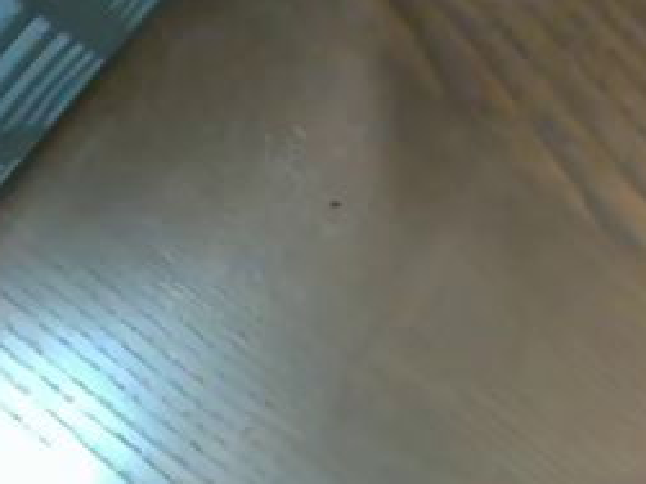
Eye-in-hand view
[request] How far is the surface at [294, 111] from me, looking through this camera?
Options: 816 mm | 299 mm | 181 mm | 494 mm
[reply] 299 mm
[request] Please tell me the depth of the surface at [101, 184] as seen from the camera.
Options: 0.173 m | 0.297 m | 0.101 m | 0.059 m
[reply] 0.297 m
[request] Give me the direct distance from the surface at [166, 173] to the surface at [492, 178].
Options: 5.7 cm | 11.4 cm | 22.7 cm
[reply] 11.4 cm
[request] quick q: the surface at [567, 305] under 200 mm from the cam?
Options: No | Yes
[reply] No
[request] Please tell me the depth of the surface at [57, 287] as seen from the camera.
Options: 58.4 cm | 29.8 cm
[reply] 29.8 cm
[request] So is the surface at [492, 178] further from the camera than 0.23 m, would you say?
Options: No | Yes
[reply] Yes
